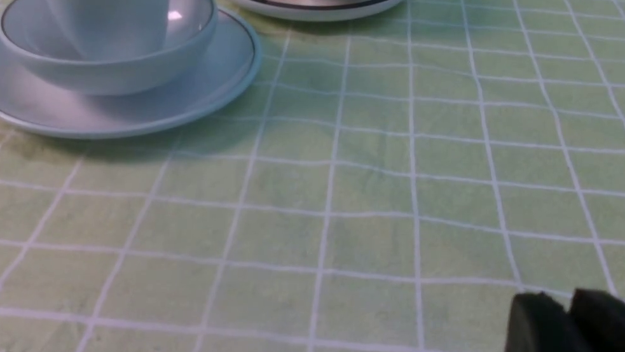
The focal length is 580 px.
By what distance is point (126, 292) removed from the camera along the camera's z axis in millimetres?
276

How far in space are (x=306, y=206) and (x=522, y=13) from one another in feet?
1.027

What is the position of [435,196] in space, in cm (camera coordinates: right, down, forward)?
(7.1, 1.2, 32.8)

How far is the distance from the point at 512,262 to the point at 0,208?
0.269 metres

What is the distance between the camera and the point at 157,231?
0.305 metres

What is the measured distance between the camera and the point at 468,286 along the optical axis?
0.280 metres

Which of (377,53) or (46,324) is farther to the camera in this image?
(377,53)

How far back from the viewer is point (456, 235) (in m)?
0.306

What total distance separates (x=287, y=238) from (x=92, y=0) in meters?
0.173

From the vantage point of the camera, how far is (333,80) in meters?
0.418

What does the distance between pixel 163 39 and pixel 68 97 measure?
0.231 ft

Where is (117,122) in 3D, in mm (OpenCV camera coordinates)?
(-116, -32, 355)

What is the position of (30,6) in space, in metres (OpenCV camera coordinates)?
(-0.179, -0.108, 0.384)

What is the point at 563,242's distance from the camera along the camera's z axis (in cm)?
30.3

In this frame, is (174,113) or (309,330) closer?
(309,330)

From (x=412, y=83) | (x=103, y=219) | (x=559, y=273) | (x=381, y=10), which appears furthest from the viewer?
(x=381, y=10)

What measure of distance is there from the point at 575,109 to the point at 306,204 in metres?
0.214

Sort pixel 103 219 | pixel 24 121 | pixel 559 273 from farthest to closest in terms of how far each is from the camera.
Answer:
pixel 24 121 > pixel 103 219 > pixel 559 273

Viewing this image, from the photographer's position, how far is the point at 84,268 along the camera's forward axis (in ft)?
0.938

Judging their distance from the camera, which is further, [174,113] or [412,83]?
[412,83]

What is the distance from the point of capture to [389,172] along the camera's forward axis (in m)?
0.343

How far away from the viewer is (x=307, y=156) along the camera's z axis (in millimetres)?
351

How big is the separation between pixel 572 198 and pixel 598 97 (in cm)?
12.0
